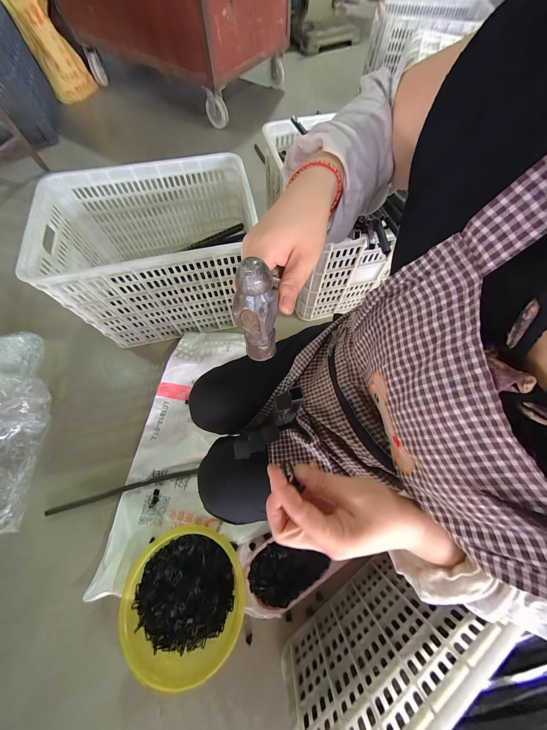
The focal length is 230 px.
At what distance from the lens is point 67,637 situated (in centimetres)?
62.8

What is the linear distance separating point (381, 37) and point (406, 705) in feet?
9.358

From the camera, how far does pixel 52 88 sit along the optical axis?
1597 mm

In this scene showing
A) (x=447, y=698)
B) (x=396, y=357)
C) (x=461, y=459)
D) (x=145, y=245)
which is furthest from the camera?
(x=145, y=245)

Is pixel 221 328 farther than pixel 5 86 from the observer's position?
No

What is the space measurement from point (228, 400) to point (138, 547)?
611mm

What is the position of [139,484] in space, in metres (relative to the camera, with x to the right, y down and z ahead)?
(-0.428, 0.383, 0.740)

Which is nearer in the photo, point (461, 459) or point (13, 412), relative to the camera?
point (461, 459)

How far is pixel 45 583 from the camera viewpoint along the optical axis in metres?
0.670

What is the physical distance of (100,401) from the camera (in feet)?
2.835

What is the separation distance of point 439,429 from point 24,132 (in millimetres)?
2288

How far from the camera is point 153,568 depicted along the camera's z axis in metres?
0.599

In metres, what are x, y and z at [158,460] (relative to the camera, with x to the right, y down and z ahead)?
(-0.380, 0.315, 0.763)

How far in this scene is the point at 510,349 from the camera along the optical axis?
14.8cm

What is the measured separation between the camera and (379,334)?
0.220 meters

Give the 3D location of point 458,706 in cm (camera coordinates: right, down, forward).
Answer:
(24.6, 45.4, 30.8)

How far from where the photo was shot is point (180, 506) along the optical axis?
0.712 metres

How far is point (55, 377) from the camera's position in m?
0.911

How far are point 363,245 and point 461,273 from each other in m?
0.589

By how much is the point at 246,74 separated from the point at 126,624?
2.968m

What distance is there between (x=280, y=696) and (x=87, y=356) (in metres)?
1.212

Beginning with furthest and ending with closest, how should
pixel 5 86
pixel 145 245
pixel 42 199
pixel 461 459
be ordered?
pixel 5 86
pixel 145 245
pixel 42 199
pixel 461 459
